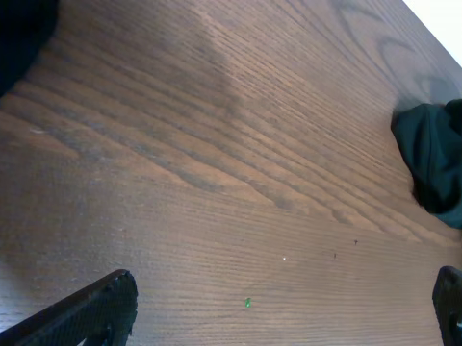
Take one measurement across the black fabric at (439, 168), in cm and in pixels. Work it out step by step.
Real size ≈ 16.9 cm
Endpoints: (438, 217), (442, 107)
Size in pixels = √((442 − 438)² + (217 − 107)²) = 110 px
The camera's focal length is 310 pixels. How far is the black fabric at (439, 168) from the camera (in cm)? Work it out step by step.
Depth = focal length × real size / size in pixels = 310 × 16.9 / 110 = 47.6 cm
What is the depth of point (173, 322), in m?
0.23
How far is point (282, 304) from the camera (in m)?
0.29
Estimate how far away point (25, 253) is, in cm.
17.6
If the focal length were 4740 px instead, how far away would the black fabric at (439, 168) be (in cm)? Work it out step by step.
Depth = focal length × real size / size in pixels = 4740 × 16.9 / 110 = 728.2 cm
